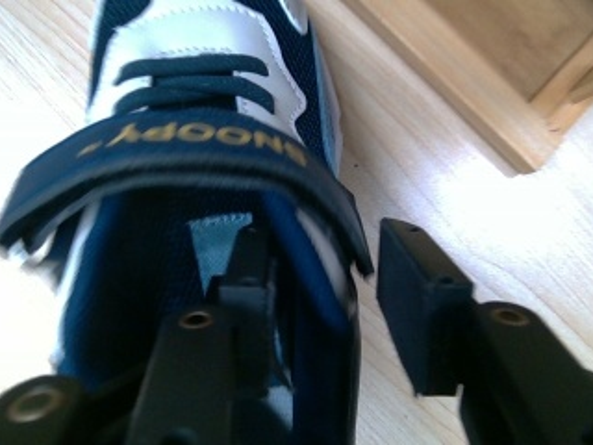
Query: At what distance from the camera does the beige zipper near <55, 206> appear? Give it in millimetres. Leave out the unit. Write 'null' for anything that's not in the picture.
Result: null
Query: What's the camera's distance to the surface at <189, 127>? Give it in millimetres. Leave out the unit.
Result: 94
Query: What is the true 3D distance from the surface at <338, 216> to the surface at <145, 127>? Give it in millimetres. Leave out the unit.
Result: 52
Query: Where in the image do you see the strap reading SNOOPY, and how far from the camera (in millimetres)? Write 'null' for anything that's not in the picture.
Result: <201, 139>, 91 mm
